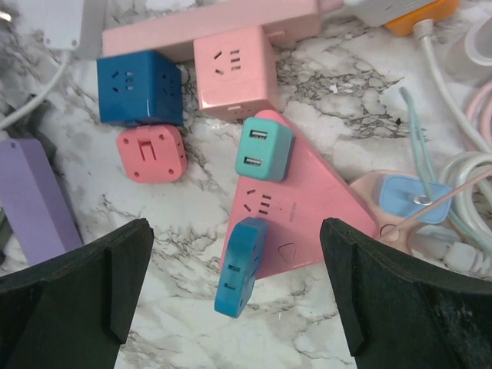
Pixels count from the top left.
(1) After mirroring the image horizontally, which of the two has the smaller x coordinate, the white rectangular power strip at (74, 26) or the pink triangular power strip at (313, 194)?
Solution: The pink triangular power strip
(2) If the arm carries something sideways from the white rectangular power strip at (74, 26) to the teal adapter, which direction does it move across the picture, right or left?
Solution: Right
(3) A caption banner slides in from one edge of the photo. From which edge, top or bottom, must it come to cover the white rectangular power strip at (74, 26) before the teal adapter?
Solution: Top
